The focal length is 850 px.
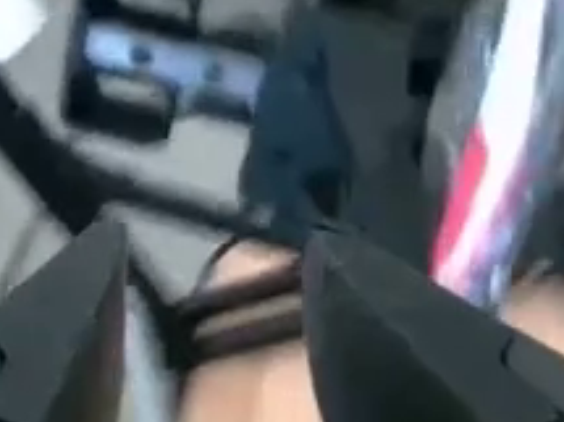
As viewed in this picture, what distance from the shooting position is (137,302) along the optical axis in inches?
29.08

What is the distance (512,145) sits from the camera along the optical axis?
15.8 cm

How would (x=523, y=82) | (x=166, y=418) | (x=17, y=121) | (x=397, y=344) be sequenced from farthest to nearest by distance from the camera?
(x=166, y=418), (x=17, y=121), (x=523, y=82), (x=397, y=344)

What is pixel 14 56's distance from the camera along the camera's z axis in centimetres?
443.2

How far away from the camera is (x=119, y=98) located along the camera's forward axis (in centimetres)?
23.2

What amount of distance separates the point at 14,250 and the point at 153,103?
9.398 ft

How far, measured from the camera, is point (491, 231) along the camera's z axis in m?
0.163

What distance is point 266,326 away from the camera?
2.511 feet

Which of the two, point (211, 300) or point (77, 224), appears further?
point (211, 300)

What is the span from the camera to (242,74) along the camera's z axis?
0.227 meters

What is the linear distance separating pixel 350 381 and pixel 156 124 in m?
0.160

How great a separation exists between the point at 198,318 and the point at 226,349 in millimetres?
51

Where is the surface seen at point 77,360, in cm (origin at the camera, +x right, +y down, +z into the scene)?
(-1.7, 1.2, 6.9)

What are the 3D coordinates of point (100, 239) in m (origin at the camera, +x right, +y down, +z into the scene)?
(-0.021, 0.003, 0.096)

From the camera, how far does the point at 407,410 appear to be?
3.04 inches

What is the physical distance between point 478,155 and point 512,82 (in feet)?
0.048

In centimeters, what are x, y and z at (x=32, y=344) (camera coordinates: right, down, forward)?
(-2.1, 1.1, 7.0)

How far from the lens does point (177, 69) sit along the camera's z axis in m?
0.225

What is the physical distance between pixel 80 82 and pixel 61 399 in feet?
0.575

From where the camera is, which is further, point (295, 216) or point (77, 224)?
point (77, 224)

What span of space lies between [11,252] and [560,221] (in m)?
2.877

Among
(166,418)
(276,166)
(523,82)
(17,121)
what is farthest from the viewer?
(166,418)
